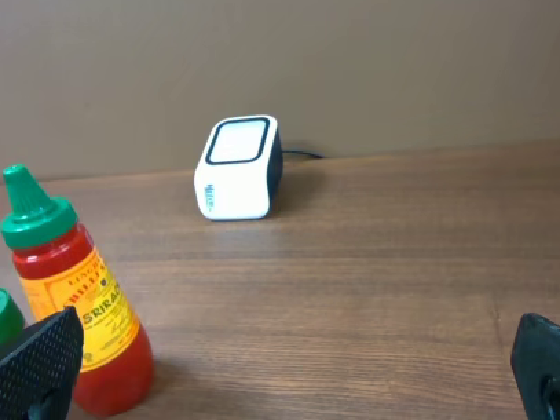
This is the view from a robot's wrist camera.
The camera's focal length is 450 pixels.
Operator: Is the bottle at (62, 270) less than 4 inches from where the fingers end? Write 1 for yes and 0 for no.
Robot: 0
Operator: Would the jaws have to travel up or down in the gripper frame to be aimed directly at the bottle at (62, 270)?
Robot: down
